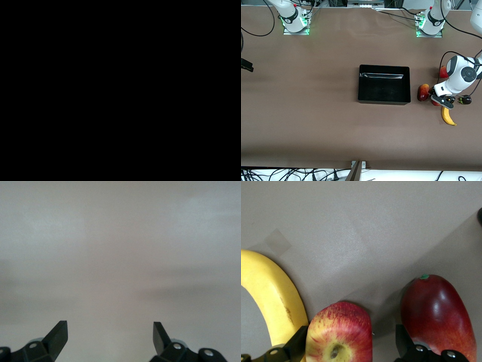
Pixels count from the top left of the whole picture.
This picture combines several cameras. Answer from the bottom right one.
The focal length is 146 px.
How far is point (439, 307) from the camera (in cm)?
13.1
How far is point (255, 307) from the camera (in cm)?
18.9
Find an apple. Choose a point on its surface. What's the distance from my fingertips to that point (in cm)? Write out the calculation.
Where the fingertips would meet: at (353, 328), depth ≈ 16.4 cm
Apple: at (339, 333), depth ≈ 13.1 cm
Forward = object depth - fingertip depth = 13.1 - 16.4 = -3.3 cm
Right of the fingertips ≈ -1.0 cm
Down from the fingertips ≈ -0.8 cm
Distance = √(forward² + right² + down²) = √((-3.3)² + (-1.0)² + (-0.8)²) = 3.5 cm
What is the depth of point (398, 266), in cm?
18.1
